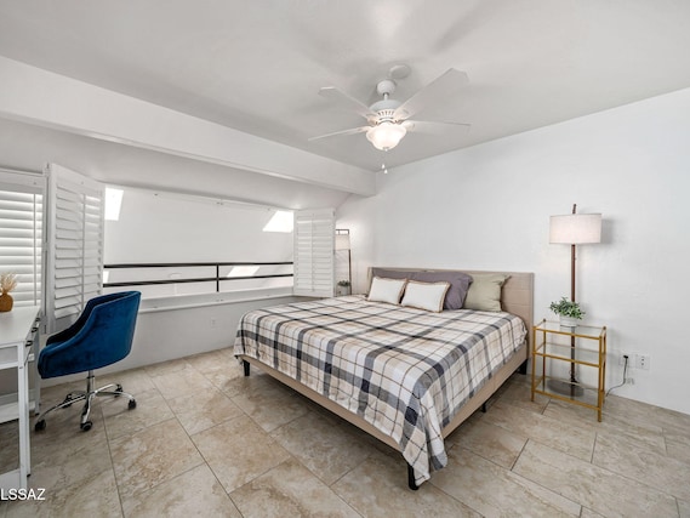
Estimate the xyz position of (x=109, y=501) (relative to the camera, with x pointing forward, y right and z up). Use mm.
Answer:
(1454, -1216, -1249)

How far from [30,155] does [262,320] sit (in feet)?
8.15

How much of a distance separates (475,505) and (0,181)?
164 inches

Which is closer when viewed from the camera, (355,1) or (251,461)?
(355,1)

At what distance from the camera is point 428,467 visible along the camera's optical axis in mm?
1550

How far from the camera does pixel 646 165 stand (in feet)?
8.63

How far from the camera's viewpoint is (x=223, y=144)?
2832 millimetres

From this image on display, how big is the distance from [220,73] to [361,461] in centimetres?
273

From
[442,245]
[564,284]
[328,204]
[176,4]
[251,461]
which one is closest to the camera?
[176,4]

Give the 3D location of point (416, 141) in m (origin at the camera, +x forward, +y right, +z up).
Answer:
(3.42, 0.79, 1.33)

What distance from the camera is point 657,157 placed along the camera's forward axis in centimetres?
259

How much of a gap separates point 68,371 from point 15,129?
1.99m

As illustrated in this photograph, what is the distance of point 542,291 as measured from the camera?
3.16 metres

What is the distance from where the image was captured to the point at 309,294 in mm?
4412

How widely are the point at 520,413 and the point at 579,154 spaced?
2393mm

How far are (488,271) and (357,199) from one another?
230 cm

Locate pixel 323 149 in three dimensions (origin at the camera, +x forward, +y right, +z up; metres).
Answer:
(3.56, -0.28, 1.31)

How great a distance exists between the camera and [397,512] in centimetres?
148

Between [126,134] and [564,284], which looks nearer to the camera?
[126,134]

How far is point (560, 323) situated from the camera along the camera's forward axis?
8.91ft

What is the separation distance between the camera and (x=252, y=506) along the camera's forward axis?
1477 mm

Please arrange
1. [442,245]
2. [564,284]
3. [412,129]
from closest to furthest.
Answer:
[412,129]
[564,284]
[442,245]

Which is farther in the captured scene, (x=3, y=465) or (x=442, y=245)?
(x=442, y=245)
